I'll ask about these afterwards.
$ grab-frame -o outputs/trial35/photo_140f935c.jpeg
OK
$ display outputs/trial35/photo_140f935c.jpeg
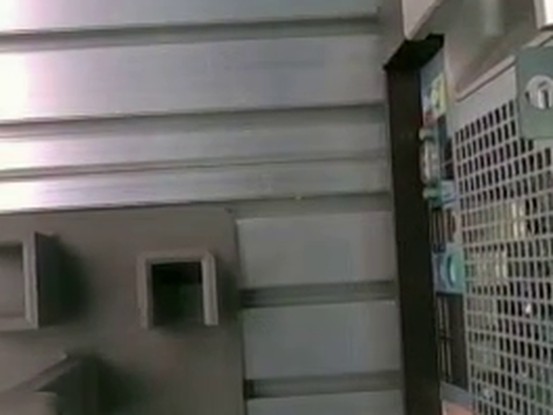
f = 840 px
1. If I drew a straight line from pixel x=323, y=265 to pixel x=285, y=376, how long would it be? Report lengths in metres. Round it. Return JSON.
{"result_m": 0.05}
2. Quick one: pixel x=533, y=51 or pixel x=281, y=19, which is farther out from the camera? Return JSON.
{"result": "pixel x=281, y=19"}
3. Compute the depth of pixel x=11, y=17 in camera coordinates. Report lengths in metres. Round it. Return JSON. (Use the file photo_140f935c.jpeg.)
{"result_m": 0.37}
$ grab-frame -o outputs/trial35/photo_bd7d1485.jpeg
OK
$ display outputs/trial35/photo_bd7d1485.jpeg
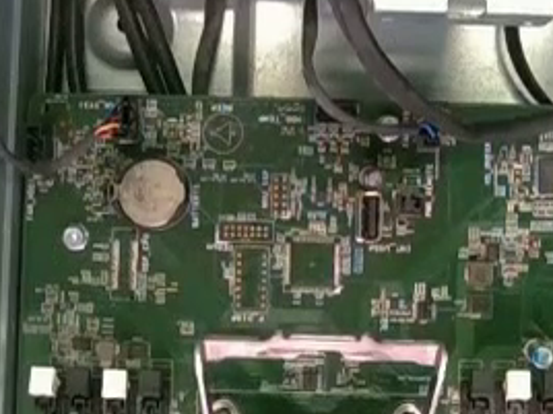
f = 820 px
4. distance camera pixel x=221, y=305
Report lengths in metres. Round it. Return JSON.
{"result_m": 0.25}
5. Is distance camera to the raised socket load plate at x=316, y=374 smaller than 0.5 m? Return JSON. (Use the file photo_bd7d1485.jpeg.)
{"result": true}
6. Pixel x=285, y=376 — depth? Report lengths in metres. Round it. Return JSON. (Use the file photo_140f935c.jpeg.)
{"result_m": 0.36}
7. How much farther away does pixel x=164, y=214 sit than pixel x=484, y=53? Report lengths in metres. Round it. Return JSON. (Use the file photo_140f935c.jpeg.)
{"result_m": 0.08}
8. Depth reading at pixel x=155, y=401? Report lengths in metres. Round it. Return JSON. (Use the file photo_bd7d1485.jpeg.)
{"result_m": 0.24}
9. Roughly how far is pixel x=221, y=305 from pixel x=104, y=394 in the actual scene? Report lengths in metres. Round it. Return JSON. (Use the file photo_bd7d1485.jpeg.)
{"result_m": 0.04}
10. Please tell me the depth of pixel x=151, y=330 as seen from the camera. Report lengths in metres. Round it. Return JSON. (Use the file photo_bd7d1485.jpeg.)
{"result_m": 0.25}
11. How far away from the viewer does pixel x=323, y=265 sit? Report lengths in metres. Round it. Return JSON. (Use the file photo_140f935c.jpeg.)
{"result_m": 0.37}
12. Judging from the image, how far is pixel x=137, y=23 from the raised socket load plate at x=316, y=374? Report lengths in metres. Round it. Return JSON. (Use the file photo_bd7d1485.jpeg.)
{"result_m": 0.12}
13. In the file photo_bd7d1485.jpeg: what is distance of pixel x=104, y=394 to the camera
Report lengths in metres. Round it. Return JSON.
{"result_m": 0.24}
